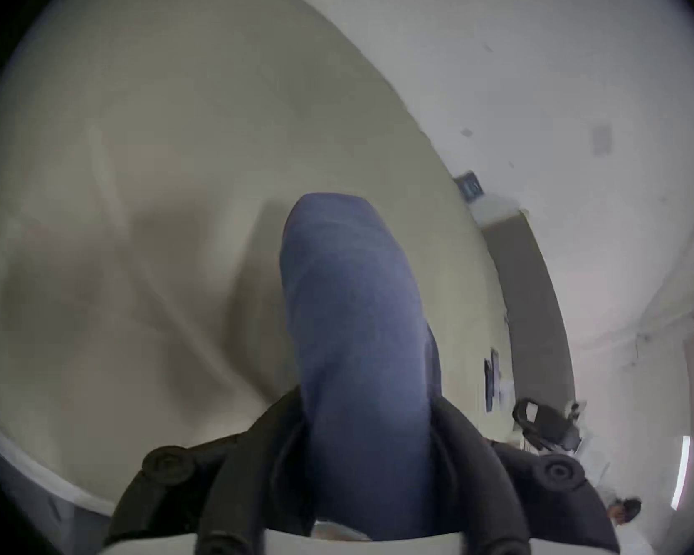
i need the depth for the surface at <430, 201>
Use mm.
About 488 millimeters
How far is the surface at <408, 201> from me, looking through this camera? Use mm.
About 372 millimeters
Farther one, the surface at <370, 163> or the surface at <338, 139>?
The surface at <370, 163>
